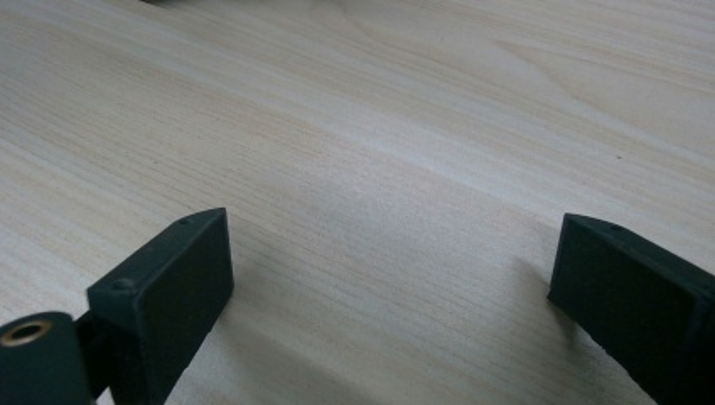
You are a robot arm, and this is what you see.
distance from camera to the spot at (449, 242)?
approx. 0.107m
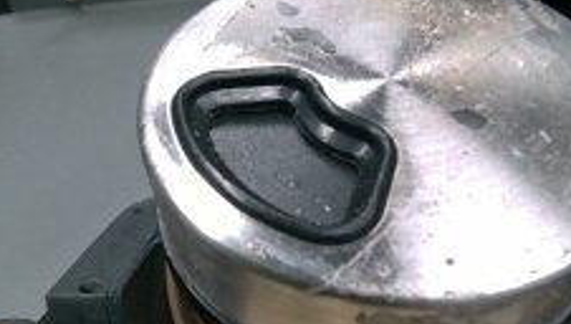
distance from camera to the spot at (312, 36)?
approx. 0.070m
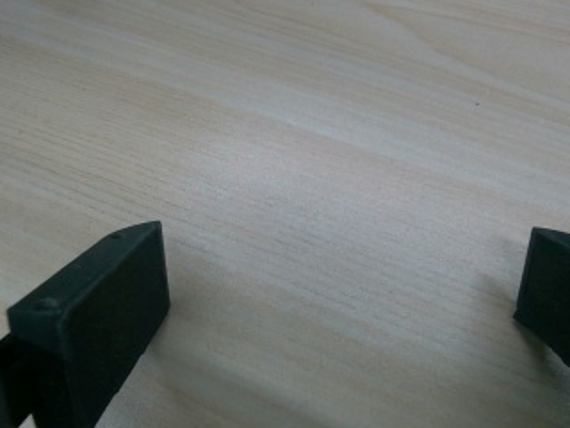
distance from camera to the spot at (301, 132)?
approx. 0.123m
